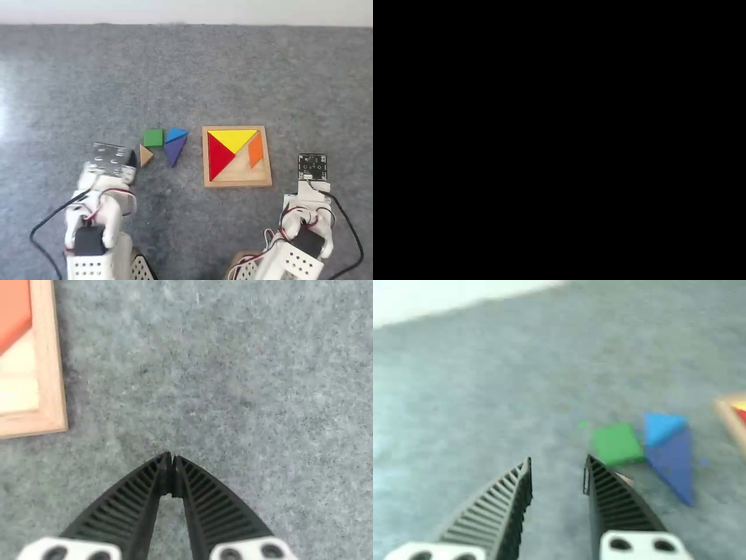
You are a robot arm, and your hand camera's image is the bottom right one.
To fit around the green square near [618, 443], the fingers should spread 0.033 meters.
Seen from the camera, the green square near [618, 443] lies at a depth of 0.209 meters.
